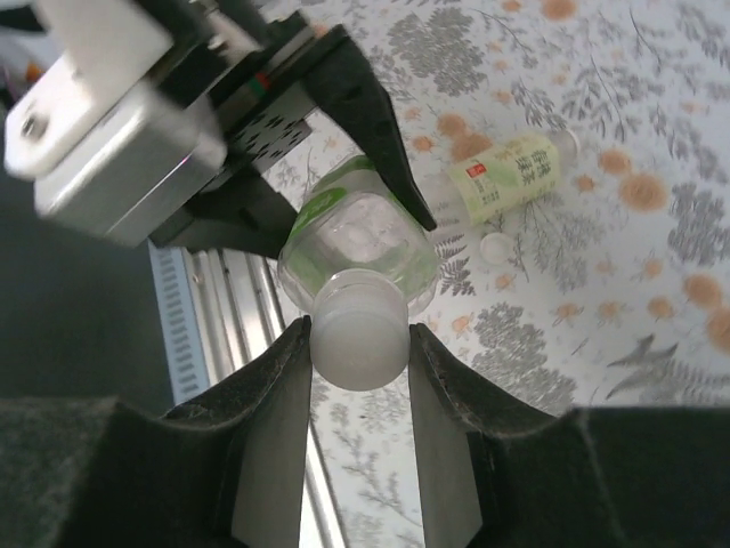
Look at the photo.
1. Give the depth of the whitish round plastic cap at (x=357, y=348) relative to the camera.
13.5 centimetres.
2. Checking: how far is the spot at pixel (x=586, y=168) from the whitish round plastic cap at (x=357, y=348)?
41.4 centimetres.
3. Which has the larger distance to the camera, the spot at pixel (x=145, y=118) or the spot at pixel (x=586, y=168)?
The spot at pixel (x=586, y=168).
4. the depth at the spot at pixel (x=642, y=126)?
46.0 centimetres.
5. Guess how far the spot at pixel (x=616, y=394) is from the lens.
38.0 centimetres.
